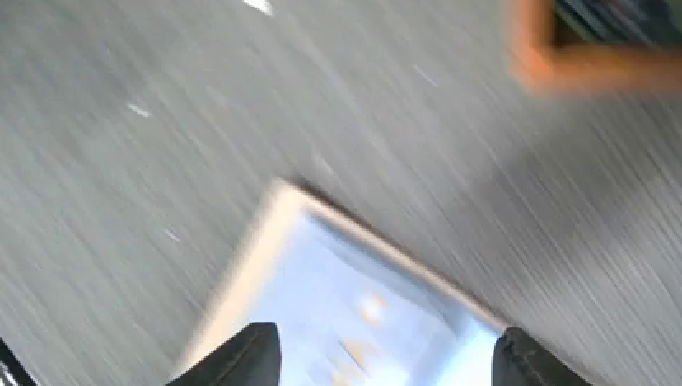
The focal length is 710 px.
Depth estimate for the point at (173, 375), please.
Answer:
0.300 m
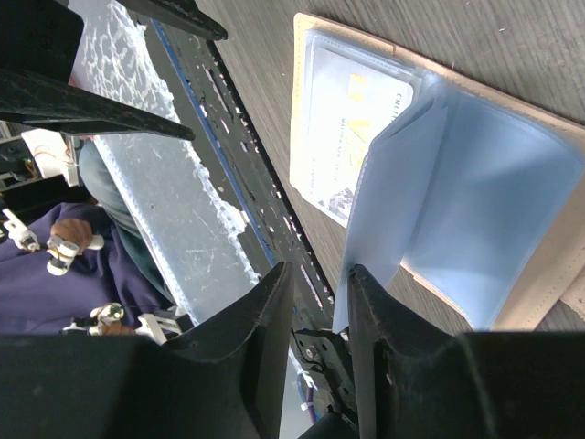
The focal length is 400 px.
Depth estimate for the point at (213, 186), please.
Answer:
0.374 m
